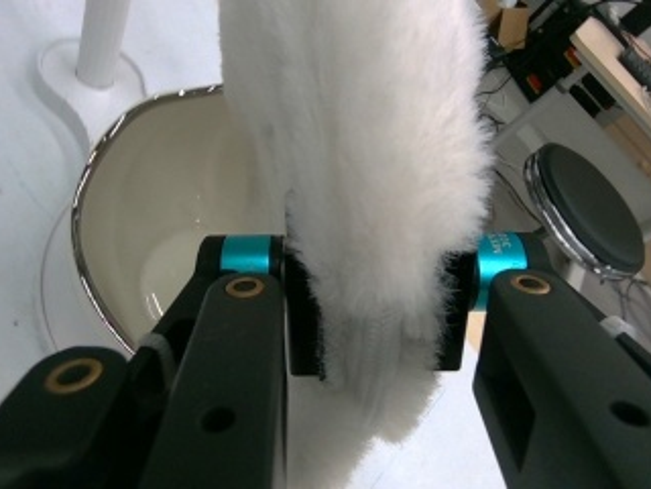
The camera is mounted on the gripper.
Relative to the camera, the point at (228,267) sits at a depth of 3.6 inches.
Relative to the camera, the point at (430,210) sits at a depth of 3.3 inches.
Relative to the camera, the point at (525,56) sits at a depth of 97.6 inches.
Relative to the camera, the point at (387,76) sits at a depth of 3.1 inches.
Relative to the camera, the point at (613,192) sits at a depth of 39.5 inches.
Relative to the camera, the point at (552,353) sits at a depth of 2.3 inches.
